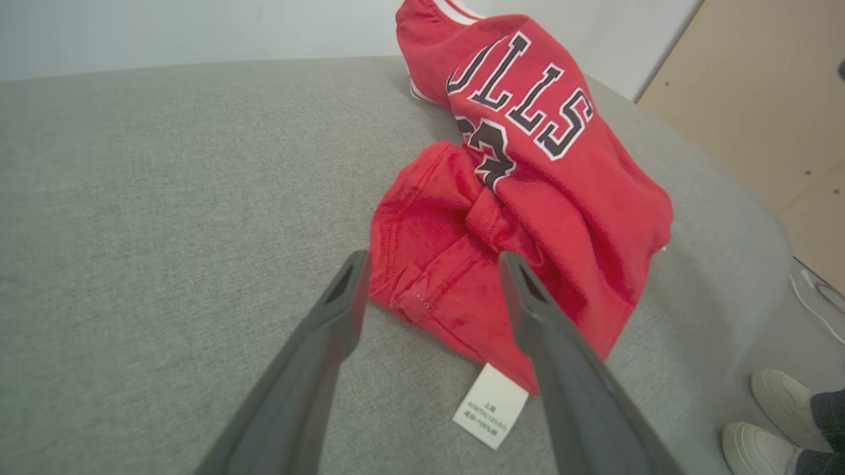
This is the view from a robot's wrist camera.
The white care label at x=492, y=406 has a width of 27 mm.
Along the camera's viewing axis, the white care label at x=492, y=406 is 156 mm out.
